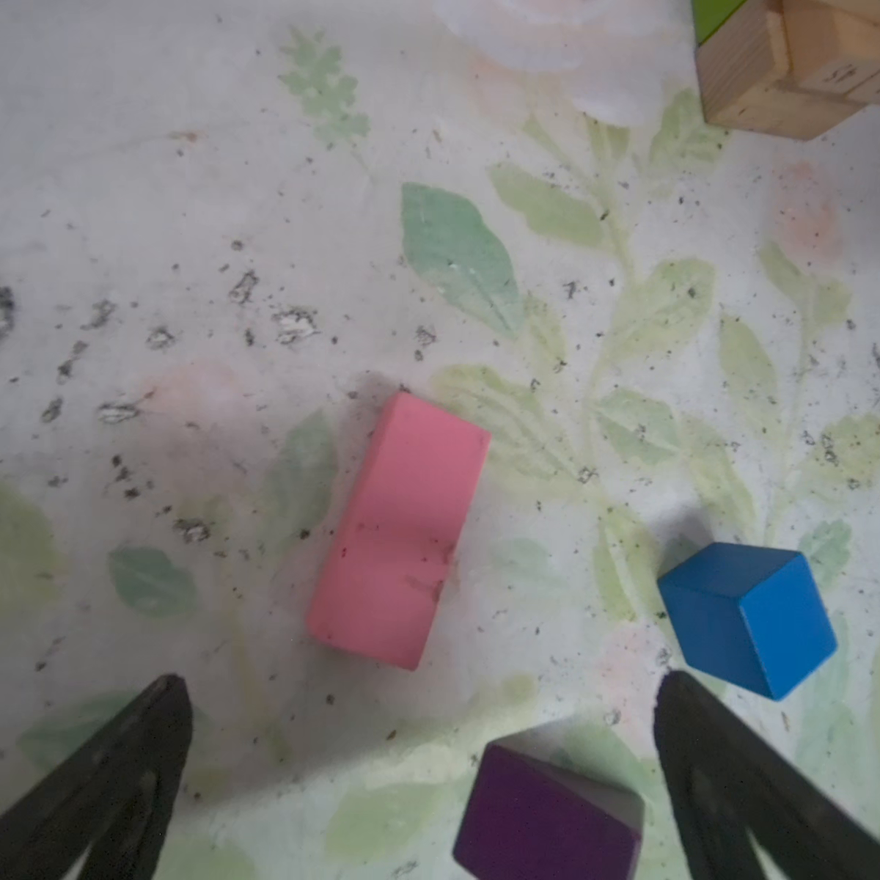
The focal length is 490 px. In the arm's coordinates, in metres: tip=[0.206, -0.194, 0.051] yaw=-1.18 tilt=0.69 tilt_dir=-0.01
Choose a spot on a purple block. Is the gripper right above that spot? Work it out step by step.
Purple block: pixel (548, 826)
Going straight down, the gripper lands at: (387, 666)
Error right in the image ≈ 0.043 m
Error up in the image ≈ -0.040 m
Image right, in the arm's axes = (cos(yaw), sin(yaw)) = (cos(-1.18), sin(-1.18)) = (0.381, -0.925)
Image up, in the arm's axes = (-sin(yaw), cos(yaw)) = (0.925, 0.381)
Move = error right * image right + error up * image up = 0.043 * (0.381, -0.925) + (-0.040) * (0.925, 0.381) = (-0.021, -0.055) m
Goal = tip + move = (0.206, -0.194) + (-0.021, -0.055) = (0.185, -0.249) m
Length of the move = sqrt((-0.021)^2 + (-0.055)^2) = 0.059 m
Lined up (within 0.02 m)? 0.059 >= 0.02, so no
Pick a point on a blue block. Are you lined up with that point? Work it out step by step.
Blue block: pixel (744, 603)
Going straight down, the gripper lands at: (387, 666)
Error right in the image ≈ 0.099 m
Error up in the image ≈ 0.010 m
Image right, in the arm's axes = (cos(yaw), sin(yaw)) = (cos(-1.18), sin(-1.18)) = (0.381, -0.925)
Image up, in the arm's axes = (-sin(yaw), cos(yaw)) = (0.925, 0.381)
Move = error right * image right + error up * image up = 0.099 * (0.381, -0.925) + 0.010 * (0.925, 0.381) = (0.047, -0.088) m
Goal = tip + move = (0.206, -0.194) + (0.047, -0.088) = (0.253, -0.282) m
Length of the move = sqrt(0.047^2 + (-0.088)^2) = 0.100 m
Lined up (within 0.02 m)? 0.100 >= 0.02, so no
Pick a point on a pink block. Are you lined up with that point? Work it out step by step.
Pink block: pixel (411, 496)
Going straight down, the gripper lands at: (387, 666)
Error right in the image ≈ 0.006 m
Error up in the image ≈ 0.039 m
Image right, in the arm's axes = (cos(yaw), sin(yaw)) = (cos(-1.18), sin(-1.18)) = (0.381, -0.925)
Image up, in the arm's axes = (-sin(yaw), cos(yaw)) = (0.925, 0.381)
Move = error right * image right + error up * image up = 0.006 * (0.381, -0.925) + 0.039 * (0.925, 0.381) = (0.038, 0.009) m
Goal = tip + move = (0.206, -0.194) + (0.038, 0.009) = (0.244, -0.185) m
Length of the move = sqrt(0.038^2 + 0.009^2) = 0.039 m
Lined up (within 0.02 m)? 0.039 >= 0.02, so no
